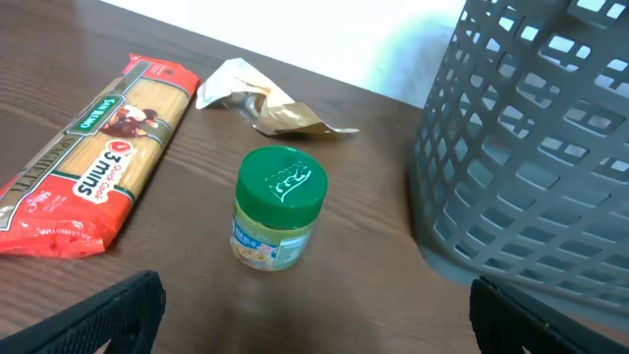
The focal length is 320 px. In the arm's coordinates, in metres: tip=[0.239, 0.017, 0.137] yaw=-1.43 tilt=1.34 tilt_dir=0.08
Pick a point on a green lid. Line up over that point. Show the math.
Green lid: at (282, 178)
Spot straight below the gripper: below the picture
Error right in the picture ≈ -0.008 m
Error up in the picture ≈ 0.123 m
Picture right, in the arm's axes = (cos(yaw), sin(yaw)) = (cos(-1.43), sin(-1.43)) = (0.140, -0.990)
Picture up, in the arm's axes = (-sin(yaw), cos(yaw)) = (0.990, 0.140)
Move = error right × picture right + error up × picture up = -0.008 × (0.140, -0.990) + 0.123 × (0.990, 0.140) = (0.121, 0.025) m
New position = tip + move = (0.239, 0.017) + (0.121, 0.025) = (0.360, 0.042) m
Length of the move = √(0.121² + 0.025²) = 0.124 m
Lined up before the move (within 0.02 m)? 0.124 ≥ 0.02, so no
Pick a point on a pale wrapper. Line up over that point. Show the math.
Pale wrapper: at (237, 85)
Spot straight below the gripper: below the picture
Error right in the picture ≈ -0.078 m
Error up in the picture ≈ 0.336 m
Picture right, in the arm's axes = (cos(yaw), sin(yaw)) = (cos(-1.43), sin(-1.43)) = (0.140, -0.990)
Picture up, in the arm's axes = (-sin(yaw), cos(yaw)) = (0.990, 0.140)
Move = error right × picture right + error up × picture up = -0.078 × (0.140, -0.990) + 0.336 × (0.990, 0.140) = (0.322, 0.124) m
New position = tip + move = (0.239, 0.017) + (0.322, 0.124) = (0.561, 0.141) m
Length of the move = √(0.322² + 0.124²) = 0.345 m
Lined up before the move (within 0.02 m)? 0.345 ≥ 0.02, so no
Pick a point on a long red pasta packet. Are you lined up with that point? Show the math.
Long red pasta packet: at (69, 197)
Spot straight below the gripper: below the picture
Error right in the picture ≈ -0.157 m
Error up in the picture ≈ 0.117 m
Picture right, in the arm's axes = (cos(yaw), sin(yaw)) = (cos(-1.43), sin(-1.43)) = (0.140, -0.990)
Picture up, in the arm's axes = (-sin(yaw), cos(yaw)) = (0.990, 0.140)
Move = error right × picture right + error up × picture up = -0.157 × (0.140, -0.990) + 0.117 × (0.990, 0.140) = (0.094, 0.172) m
New position = tip + move = (0.239, 0.017) + (0.094, 0.172) = (0.333, 0.189) m
Length of the move = √(0.094² + 0.172²) = 0.196 m
Lined up (within 0.02 m)? 0.196 ≥ 0.02, so no
